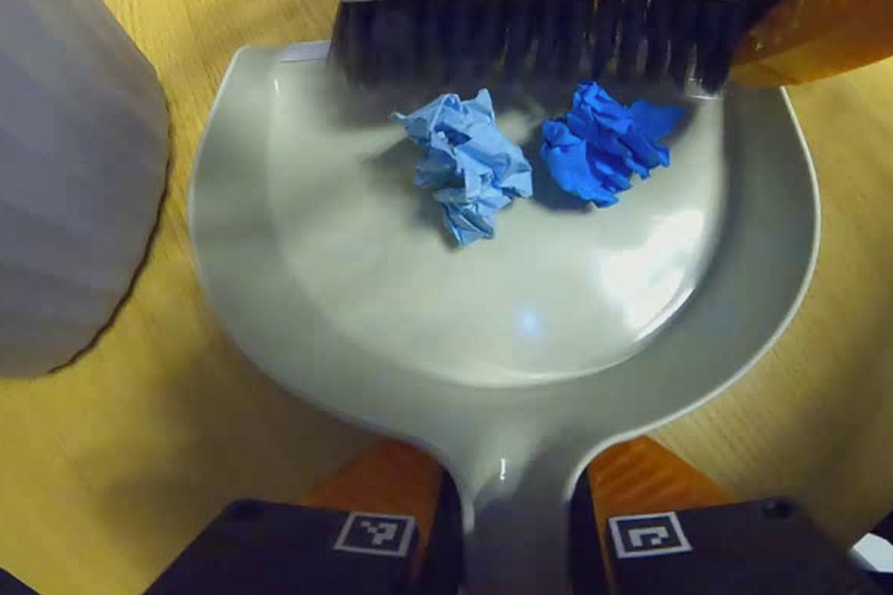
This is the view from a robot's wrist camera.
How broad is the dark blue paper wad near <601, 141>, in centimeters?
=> 3.9
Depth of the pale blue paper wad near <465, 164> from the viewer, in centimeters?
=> 13.3
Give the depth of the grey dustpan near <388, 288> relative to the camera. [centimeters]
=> 14.7
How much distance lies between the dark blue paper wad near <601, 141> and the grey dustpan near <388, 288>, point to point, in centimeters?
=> 8.1
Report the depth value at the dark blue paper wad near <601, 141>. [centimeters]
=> 13.9
